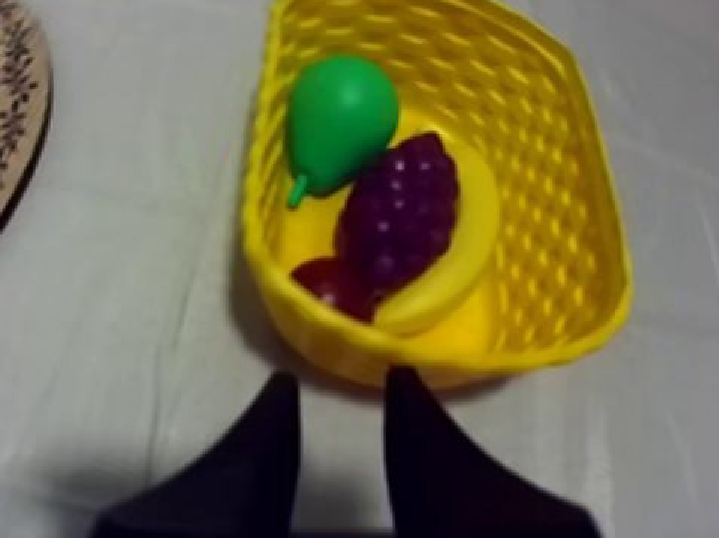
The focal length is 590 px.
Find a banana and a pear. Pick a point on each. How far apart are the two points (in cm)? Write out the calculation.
Banana: pixel (465, 258), depth ≈ 33.3 cm
Pear: pixel (341, 113), depth ≈ 30.6 cm
Difference across the image ≈ 10.4 cm
Depth difference = 33.3 − 30.6 = 2.7 cm
Total distance = √(difference across the image² + depth difference²) = √(10.4² + 2.7²) = 10.7 cm
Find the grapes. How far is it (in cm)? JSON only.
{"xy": [398, 210], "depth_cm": 29.0}
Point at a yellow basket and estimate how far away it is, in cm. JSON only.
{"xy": [569, 198], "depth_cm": 31.0}
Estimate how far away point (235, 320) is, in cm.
29.8
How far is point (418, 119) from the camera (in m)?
0.383
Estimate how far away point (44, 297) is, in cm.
27.0
